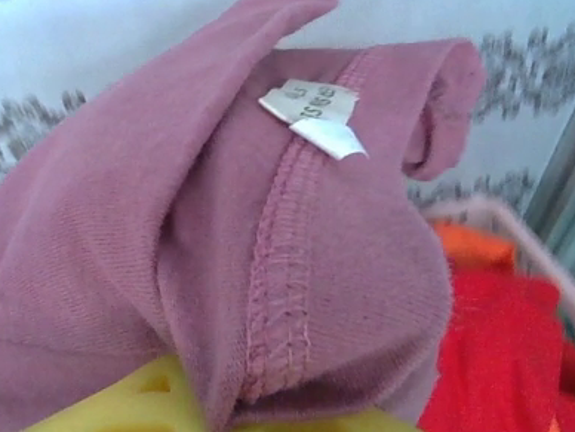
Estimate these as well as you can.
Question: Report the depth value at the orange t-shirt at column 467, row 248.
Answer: 39.9 centimetres.

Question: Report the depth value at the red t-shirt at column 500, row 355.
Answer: 34.5 centimetres.

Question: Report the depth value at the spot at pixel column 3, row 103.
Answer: 30.6 centimetres.

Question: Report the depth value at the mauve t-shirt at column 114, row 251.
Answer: 8.6 centimetres.

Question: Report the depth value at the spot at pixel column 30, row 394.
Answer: 10.4 centimetres.

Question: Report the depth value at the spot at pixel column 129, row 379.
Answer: 8.3 centimetres.

